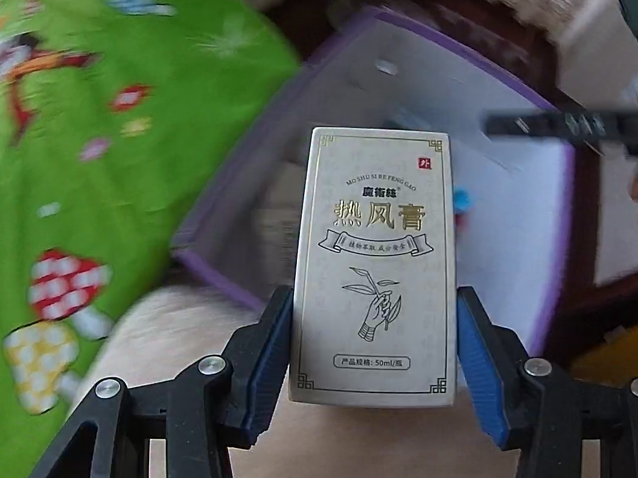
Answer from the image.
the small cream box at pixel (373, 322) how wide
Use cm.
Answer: 5.0 cm
